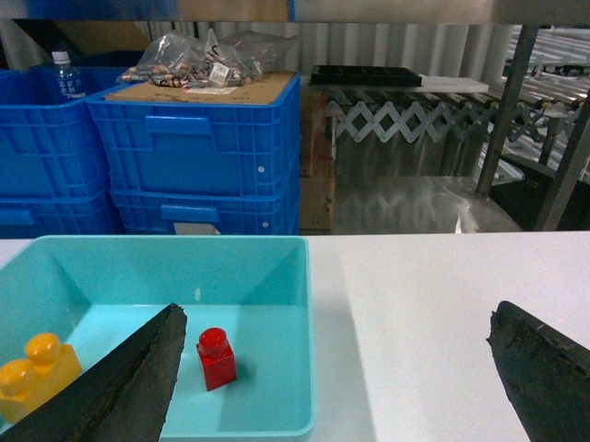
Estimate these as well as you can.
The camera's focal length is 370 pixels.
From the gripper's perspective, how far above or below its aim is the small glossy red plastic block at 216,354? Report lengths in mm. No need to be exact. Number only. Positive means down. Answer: 209
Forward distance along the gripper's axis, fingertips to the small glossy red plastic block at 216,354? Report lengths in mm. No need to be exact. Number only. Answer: 168
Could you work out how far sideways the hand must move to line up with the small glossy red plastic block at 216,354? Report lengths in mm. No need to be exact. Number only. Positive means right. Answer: -92
